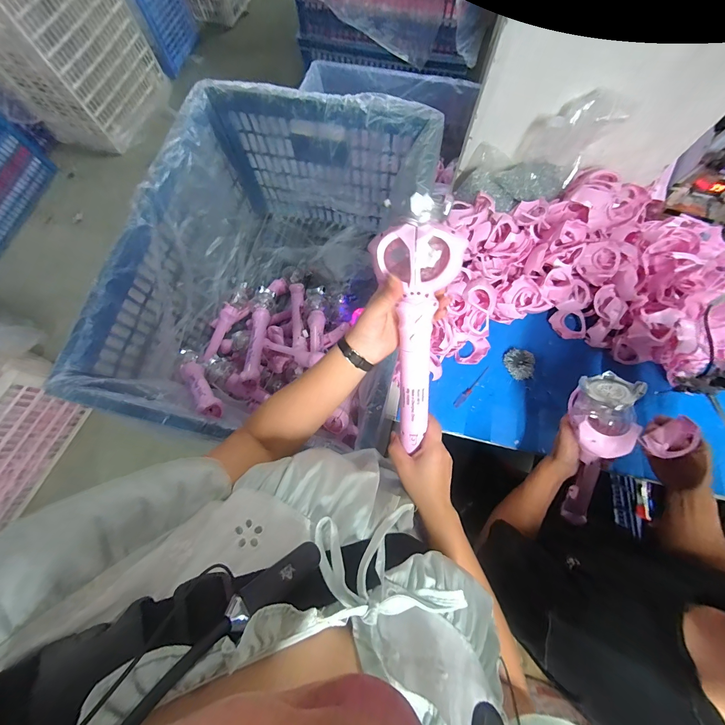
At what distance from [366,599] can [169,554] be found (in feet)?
0.41

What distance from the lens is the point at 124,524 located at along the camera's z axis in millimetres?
177

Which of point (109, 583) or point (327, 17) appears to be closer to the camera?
point (109, 583)

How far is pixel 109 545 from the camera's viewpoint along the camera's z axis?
0.17m

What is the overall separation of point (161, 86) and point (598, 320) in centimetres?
269.5

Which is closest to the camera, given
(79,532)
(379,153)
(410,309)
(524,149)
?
(79,532)

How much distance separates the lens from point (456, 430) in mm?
668

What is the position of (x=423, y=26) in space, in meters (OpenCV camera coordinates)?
(0.241, -1.337, 1.234)

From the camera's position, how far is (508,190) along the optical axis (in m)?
0.69

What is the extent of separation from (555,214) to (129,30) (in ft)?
7.90

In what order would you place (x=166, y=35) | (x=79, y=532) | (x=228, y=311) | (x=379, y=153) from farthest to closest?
(x=166, y=35) → (x=228, y=311) → (x=379, y=153) → (x=79, y=532)

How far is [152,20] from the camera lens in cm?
174.3

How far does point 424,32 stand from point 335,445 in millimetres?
1665

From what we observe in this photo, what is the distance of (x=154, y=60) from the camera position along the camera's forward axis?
182.7 centimetres

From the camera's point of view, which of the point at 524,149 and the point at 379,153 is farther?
the point at 379,153

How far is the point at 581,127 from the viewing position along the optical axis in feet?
1.91

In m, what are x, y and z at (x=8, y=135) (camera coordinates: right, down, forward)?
(-1.756, -1.126, 1.540)

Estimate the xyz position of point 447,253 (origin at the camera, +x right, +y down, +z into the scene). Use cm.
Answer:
(8.8, -11.3, 32.1)

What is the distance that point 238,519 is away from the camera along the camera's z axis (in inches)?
9.08

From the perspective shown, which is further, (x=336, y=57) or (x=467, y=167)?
(x=336, y=57)

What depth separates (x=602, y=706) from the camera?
32.6 centimetres

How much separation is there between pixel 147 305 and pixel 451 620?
33.18 inches

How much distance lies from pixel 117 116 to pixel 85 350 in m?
1.90
